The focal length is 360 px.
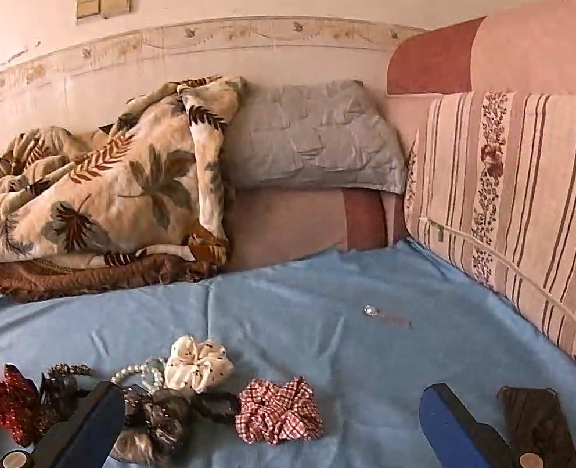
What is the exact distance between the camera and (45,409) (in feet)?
0.943

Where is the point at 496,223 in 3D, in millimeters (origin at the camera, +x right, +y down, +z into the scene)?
(325, -25, 489)

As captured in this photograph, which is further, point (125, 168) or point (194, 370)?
point (125, 168)

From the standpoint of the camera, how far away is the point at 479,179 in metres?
0.525

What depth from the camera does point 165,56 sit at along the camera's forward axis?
2.816 ft

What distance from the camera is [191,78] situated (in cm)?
89.1

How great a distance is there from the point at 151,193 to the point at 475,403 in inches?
23.84

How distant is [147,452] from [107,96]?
91.2 cm

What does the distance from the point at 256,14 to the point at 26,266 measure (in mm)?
870

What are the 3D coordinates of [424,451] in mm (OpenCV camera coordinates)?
(131, 197, 270)

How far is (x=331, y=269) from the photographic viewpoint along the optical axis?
67.1 cm

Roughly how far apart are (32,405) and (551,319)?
635 millimetres

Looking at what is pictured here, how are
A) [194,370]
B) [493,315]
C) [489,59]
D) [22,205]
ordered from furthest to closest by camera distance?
[22,205]
[489,59]
[493,315]
[194,370]

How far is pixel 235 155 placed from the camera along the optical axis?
0.666 metres

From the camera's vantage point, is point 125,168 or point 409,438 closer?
point 409,438

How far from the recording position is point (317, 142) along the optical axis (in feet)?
2.308

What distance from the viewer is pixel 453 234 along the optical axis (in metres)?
0.598

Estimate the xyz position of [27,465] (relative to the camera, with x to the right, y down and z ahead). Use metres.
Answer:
(-0.059, 0.050, 0.051)

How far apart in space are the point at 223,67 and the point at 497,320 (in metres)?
0.879

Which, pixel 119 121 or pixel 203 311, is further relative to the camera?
pixel 119 121

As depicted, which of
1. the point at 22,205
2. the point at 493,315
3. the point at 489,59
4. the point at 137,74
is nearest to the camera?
the point at 493,315

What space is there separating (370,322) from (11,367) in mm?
473

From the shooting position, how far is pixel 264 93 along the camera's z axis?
0.839 metres
